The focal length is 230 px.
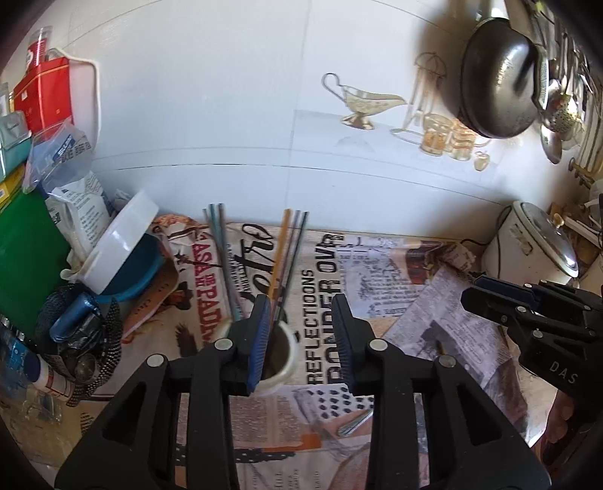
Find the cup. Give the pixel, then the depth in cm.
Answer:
[280, 371], 20.7 cm

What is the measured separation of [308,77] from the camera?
0.259 metres

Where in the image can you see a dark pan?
(497, 87)

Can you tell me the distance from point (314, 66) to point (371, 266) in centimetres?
37.7

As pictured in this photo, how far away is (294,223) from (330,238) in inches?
2.83

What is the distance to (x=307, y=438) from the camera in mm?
219

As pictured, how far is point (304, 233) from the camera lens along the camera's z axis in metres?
0.413

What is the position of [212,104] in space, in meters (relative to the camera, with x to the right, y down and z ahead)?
(-0.129, -0.201, 0.273)

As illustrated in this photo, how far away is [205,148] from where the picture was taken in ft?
1.052

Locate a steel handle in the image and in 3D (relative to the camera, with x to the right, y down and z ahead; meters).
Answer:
(353, 421), at (0.070, 0.243, 0.239)

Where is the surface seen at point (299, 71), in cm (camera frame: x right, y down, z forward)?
(-0.4, -23.3, 25.2)

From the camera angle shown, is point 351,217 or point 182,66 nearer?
point 182,66

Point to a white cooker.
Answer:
[534, 242]

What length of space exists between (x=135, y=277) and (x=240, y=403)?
248mm

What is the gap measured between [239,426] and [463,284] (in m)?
0.533

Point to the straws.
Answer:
[290,257]

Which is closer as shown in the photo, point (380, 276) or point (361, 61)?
point (361, 61)

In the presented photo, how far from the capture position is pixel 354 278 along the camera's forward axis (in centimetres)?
42.7

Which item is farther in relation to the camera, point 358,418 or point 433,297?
point 433,297

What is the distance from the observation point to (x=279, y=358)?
22.6 centimetres

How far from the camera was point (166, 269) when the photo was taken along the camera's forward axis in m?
0.344

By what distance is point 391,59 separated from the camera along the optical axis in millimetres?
234
